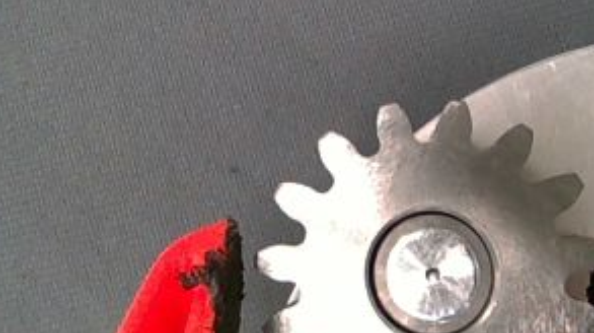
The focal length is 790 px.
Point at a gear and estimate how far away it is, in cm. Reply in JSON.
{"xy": [434, 264], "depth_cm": 8.6}
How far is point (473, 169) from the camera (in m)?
0.088
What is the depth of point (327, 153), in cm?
9.0
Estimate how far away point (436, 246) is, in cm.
8.7
